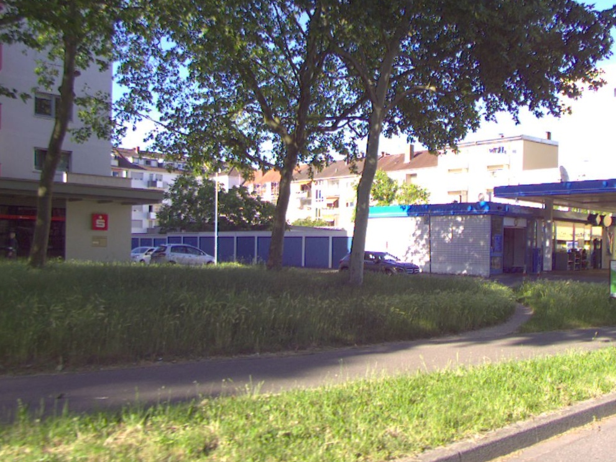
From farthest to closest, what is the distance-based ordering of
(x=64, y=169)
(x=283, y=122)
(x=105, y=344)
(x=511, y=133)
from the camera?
(x=511, y=133), (x=64, y=169), (x=283, y=122), (x=105, y=344)

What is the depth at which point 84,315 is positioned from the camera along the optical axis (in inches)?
312

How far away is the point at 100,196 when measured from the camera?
99.4ft

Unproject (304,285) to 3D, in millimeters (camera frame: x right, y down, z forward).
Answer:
(-53, 1155, 13430)

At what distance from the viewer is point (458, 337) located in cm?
929

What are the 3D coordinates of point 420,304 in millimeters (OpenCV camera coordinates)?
(2051, 1298, 11129)

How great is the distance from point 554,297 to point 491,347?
6.89 meters

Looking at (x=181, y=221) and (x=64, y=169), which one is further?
(x=181, y=221)

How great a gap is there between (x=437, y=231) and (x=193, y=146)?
18718 mm

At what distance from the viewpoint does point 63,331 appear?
7226mm

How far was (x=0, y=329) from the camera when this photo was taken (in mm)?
7216

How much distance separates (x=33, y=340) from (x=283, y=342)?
3.17 metres

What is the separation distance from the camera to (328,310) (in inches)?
384

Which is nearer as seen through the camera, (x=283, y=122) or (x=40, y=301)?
(x=40, y=301)

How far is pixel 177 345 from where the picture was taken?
775 cm

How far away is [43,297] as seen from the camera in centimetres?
914

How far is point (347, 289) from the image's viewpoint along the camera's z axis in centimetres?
1268

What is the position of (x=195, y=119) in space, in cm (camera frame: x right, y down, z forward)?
(-453, -433, 2519)

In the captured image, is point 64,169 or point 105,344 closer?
point 105,344

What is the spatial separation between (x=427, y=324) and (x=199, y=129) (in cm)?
1682

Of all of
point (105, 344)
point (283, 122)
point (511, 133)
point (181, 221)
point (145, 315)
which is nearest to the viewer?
point (105, 344)

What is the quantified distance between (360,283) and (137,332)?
292 inches

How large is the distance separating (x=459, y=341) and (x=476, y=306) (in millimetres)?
2903
